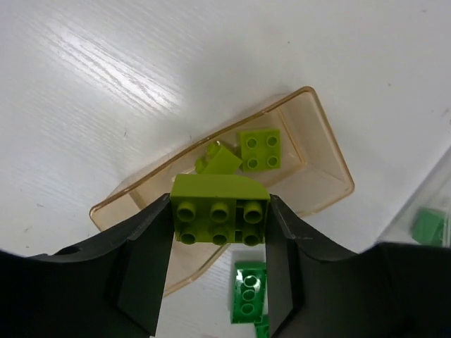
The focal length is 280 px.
**Taking the top-left corner as the origin, which would have the maximum y pixel coordinate, the yellow-green lego at (218, 209) or the dark green lego at (249, 288)?**
the dark green lego

**If x were measured rightward from the left edge, which of the orange-tan container at (312, 179) and the image centre would have the higher x, the object or the centre?**
the object

**Using a camera frame where z increases straight out from the lens, is the z value of the dark green lego at (249, 288) smaller than that of the yellow-green lego at (218, 209)?**
no

**Sweeping your gaze down the frame from its upper edge, which would you notice first, the yellow-green lego at (218, 209) or the dark green lego at (249, 288)?**
the yellow-green lego

